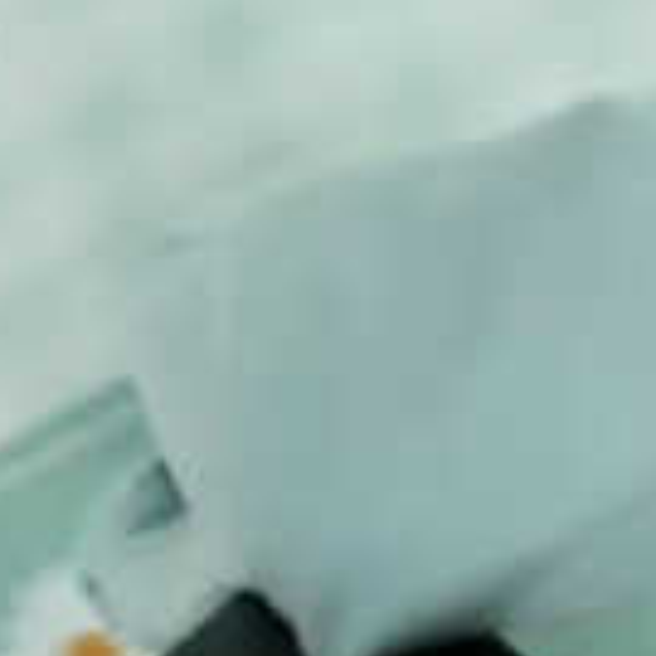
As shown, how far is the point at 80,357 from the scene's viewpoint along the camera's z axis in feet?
1.891

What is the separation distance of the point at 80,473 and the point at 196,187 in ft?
0.521

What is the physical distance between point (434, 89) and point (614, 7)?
8.8cm

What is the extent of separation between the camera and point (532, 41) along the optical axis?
0.514 m

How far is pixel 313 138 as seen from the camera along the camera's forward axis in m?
0.550

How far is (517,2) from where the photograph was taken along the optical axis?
518 millimetres

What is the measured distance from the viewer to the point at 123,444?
0.564 metres

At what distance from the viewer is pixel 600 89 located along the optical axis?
19.65 inches

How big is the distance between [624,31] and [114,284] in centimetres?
27.6

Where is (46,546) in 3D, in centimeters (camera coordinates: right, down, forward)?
(-14.6, 11.3, 57.4)

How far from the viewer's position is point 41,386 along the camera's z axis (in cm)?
58.1

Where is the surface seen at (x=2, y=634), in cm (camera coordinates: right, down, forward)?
(-17.0, 16.0, 57.9)

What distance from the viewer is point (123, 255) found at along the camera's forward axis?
0.574m

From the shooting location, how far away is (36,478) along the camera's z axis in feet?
1.898

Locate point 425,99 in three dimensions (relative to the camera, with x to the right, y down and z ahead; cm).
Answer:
(4.6, -10.8, 53.1)
